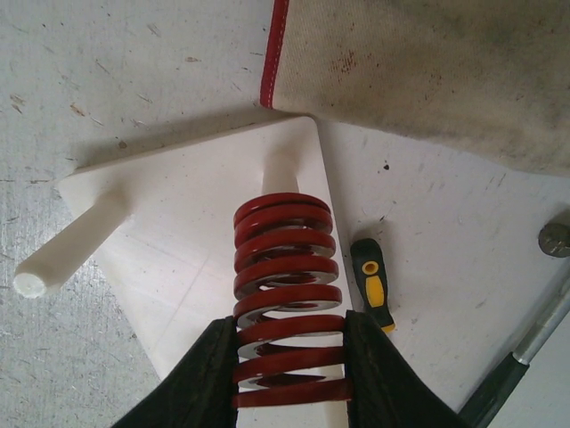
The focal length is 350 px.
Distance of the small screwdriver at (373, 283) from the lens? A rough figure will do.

About 18 centimetres

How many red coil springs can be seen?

There is one red coil spring.

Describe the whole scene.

A dark gripper holds a red spring above a white plate with white pegs on a worn, pale surface. A short black and yellow handle lies beside the plate, and a tool with a dark handle and metal shaft is at the right. A beige cloth with a red edge lies at the top.

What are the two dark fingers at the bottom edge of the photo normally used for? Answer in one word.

Gripping

